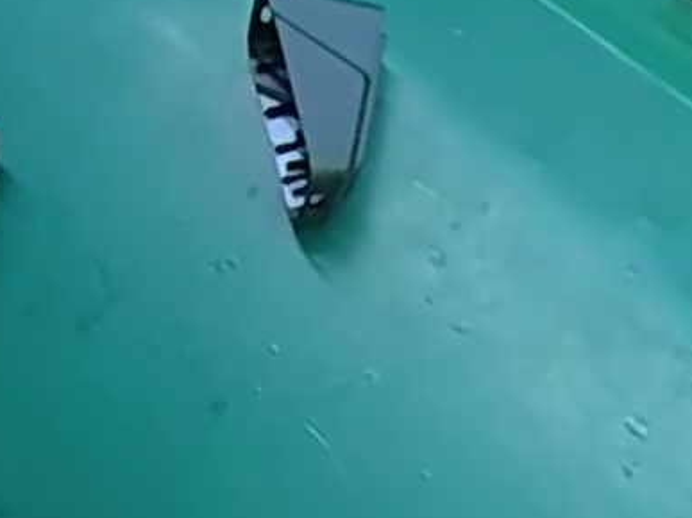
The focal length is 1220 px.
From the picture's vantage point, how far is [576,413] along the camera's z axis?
352mm

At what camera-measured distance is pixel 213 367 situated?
0.362 m

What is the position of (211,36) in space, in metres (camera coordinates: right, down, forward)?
(-0.044, -0.073, 0.397)

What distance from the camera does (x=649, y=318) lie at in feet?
1.184

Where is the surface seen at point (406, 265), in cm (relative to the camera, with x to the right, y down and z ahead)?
(1.8, 0.2, 36.8)

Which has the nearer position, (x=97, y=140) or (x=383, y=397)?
(x=383, y=397)

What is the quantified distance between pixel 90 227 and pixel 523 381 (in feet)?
0.468

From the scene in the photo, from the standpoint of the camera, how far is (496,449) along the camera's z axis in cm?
34.7

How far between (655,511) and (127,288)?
0.167 meters

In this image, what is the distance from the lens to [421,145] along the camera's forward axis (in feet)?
1.261

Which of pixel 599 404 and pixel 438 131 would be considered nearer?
pixel 599 404

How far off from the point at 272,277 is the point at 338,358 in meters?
0.033

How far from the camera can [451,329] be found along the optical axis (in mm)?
361

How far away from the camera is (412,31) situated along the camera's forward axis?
399 mm

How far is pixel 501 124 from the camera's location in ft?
1.284

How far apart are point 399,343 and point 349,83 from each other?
7.8cm

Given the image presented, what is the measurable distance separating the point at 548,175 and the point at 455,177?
0.096 feet

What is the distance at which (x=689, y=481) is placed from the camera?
0.344 m

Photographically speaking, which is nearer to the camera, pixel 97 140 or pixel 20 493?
pixel 20 493

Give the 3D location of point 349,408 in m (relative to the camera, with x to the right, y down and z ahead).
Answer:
(0.001, 0.043, 0.355)

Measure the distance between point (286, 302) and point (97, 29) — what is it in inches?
4.70
